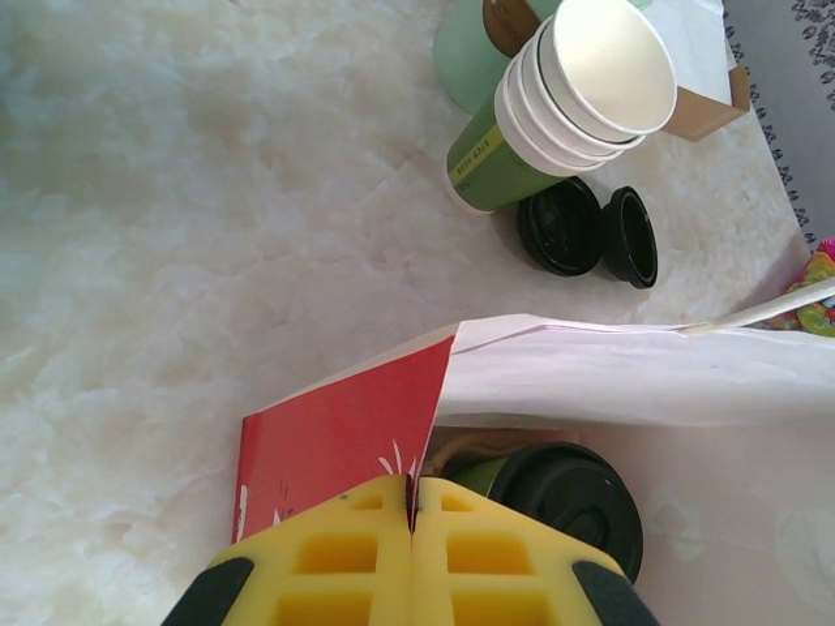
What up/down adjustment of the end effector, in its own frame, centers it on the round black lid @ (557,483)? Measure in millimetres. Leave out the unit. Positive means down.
108
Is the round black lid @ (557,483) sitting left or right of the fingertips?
right
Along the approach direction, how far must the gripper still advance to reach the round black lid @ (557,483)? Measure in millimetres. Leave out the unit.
118
